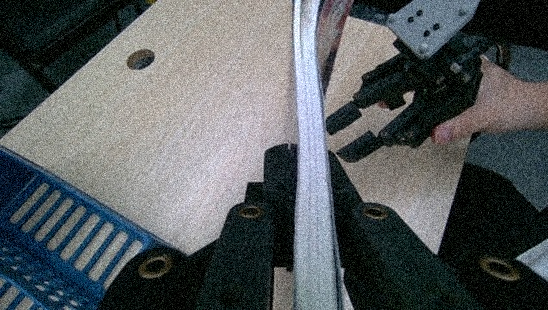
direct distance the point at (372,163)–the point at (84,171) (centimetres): 39
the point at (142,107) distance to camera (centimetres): 43
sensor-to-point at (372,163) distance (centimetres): 36
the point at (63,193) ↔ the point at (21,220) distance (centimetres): 6
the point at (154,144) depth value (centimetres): 40
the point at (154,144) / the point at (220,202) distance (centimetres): 14
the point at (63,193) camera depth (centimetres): 37
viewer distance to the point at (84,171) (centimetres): 39
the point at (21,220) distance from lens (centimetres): 35
